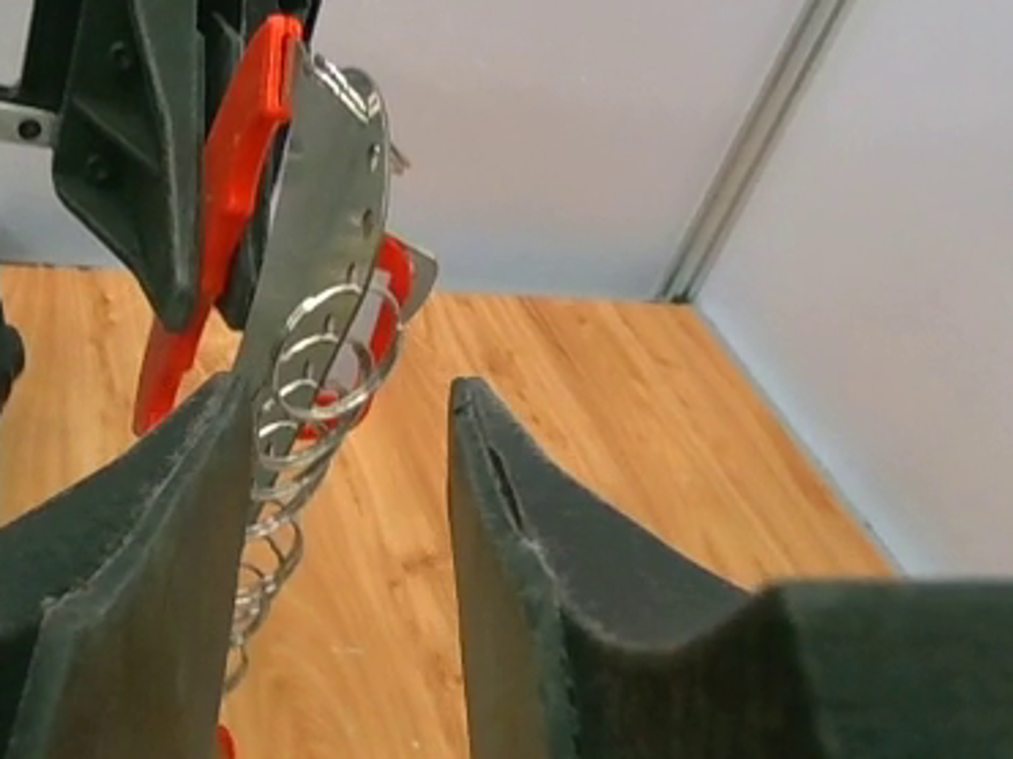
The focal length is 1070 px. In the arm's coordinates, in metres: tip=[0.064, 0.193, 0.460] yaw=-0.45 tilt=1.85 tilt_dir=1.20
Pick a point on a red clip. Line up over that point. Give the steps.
Red clip: at (258, 94)
Spot straight below the gripper: below the image
Error right in the image ≈ -0.022 m
Error up in the image ≈ 0.078 m
Image right, in the arm's axes = (cos(yaw), sin(yaw)) = (cos(-0.45), sin(-0.45)) = (0.900, -0.435)
Image up, in the arm's axes = (-sin(yaw), cos(yaw)) = (0.435, 0.900)
Move = error right × image right + error up × image up = -0.022 × (0.900, -0.435) + 0.078 × (0.435, 0.900) = (0.014, 0.080) m
Goal = tip + move = (0.064, 0.193) + (0.014, 0.080) = (0.078, 0.273) m
Distance to move = √(0.014² + 0.080²) = 0.081 m
Already lined up (within 0.02 m)? 0.081 ≥ 0.02, so no
